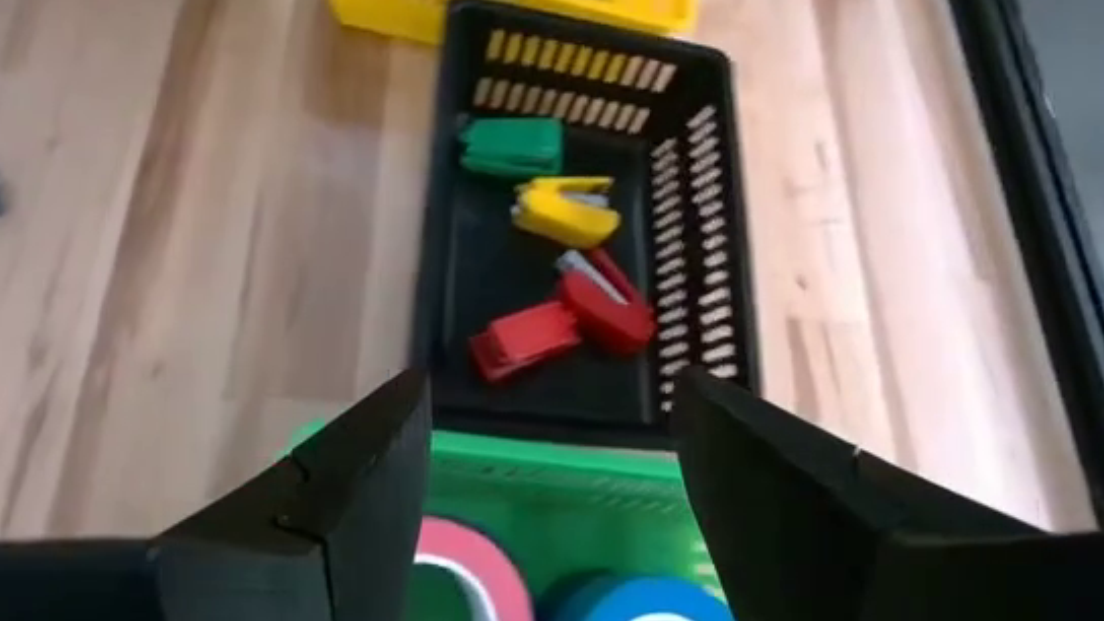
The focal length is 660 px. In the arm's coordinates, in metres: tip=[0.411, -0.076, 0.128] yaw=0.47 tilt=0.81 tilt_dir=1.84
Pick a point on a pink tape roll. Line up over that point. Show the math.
Pink tape roll: at (453, 550)
Going straight down, the gripper lands at: (478, 466)
Gap right in the picture ≈ -0.006 m
Gap up in the picture ≈ -0.022 m
Picture right, in the arm's axes = (cos(yaw), sin(yaw)) = (cos(0.47), sin(0.47)) = (0.892, 0.453)
Picture up, in the arm's axes = (-sin(yaw), cos(yaw)) = (-0.453, 0.892)
Move = gap right * picture right + gap up * picture up = -0.006 * (0.892, 0.453) + (-0.022) * (-0.453, 0.892) = (0.005, -0.022) m
Target = tip + move = (0.411, -0.076) + (0.005, -0.022) = (0.416, -0.098) m
Distance to move = sqrt(0.005^2 + (-0.022)^2) = 0.023 m
Already lined up (within 0.02 m)? 0.023 >= 0.02, so no
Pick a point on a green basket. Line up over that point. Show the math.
Green basket: at (583, 510)
Going straight down, the gripper lands at: (478, 466)
Gap right in the picture ≈ 0.047 m
Gap up in the picture ≈ -0.006 m
Picture right, in the arm's axes = (cos(yaw), sin(yaw)) = (cos(0.47), sin(0.47)) = (0.892, 0.453)
Picture up, in the arm's axes = (-sin(yaw), cos(yaw)) = (-0.453, 0.892)
Move = gap right * picture right + gap up * picture up = 0.047 * (0.892, 0.453) + (-0.006) * (-0.453, 0.892) = (0.045, 0.016) m
Target = tip + move = (0.411, -0.076) + (0.045, 0.016) = (0.456, -0.060) m
Distance to move = sqrt(0.045^2 + 0.016^2) = 0.048 m
Already lined up (within 0.02 m)? 0.048 >= 0.02, so no
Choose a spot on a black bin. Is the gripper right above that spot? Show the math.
Black bin: at (634, 88)
Going straight down, the gripper lands at: (478, 466)
Gap right in the picture ≈ 0.063 m
Gap up in the picture ≈ 0.153 m
Picture right, in the arm's axes = (cos(yaw), sin(yaw)) = (cos(0.47), sin(0.47)) = (0.892, 0.453)
Picture up, in the arm's axes = (-sin(yaw), cos(yaw)) = (-0.453, 0.892)
Move = gap right * picture right + gap up * picture up = 0.063 * (0.892, 0.453) + 0.153 * (-0.453, 0.892) = (-0.013, 0.165) m
Target = tip + move = (0.411, -0.076) + (-0.013, 0.165) = (0.398, 0.089) m
Distance to move = sqrt((-0.013)^2 + 0.165^2) = 0.166 m
Lined up (within 0.02 m)? 0.166 >= 0.02, so no
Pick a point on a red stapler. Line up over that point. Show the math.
Red stapler: at (601, 299)
Going straight down, the gripper lands at: (478, 466)
Gap right in the picture ≈ 0.051 m
Gap up in the picture ≈ 0.067 m
Picture right, in the arm's axes = (cos(yaw), sin(yaw)) = (cos(0.47), sin(0.47)) = (0.892, 0.453)
Picture up, in the arm's axes = (-sin(yaw), cos(yaw)) = (-0.453, 0.892)
Move = gap right * picture right + gap up * picture up = 0.051 * (0.892, 0.453) + 0.067 * (-0.453, 0.892) = (0.015, 0.083) m
Target = tip + move = (0.411, -0.076) + (0.015, 0.083) = (0.426, 0.007) m
Distance to move = sqrt(0.015^2 + 0.083^2) = 0.084 m
Already lined up (within 0.02 m)? 0.084 >= 0.02, so no
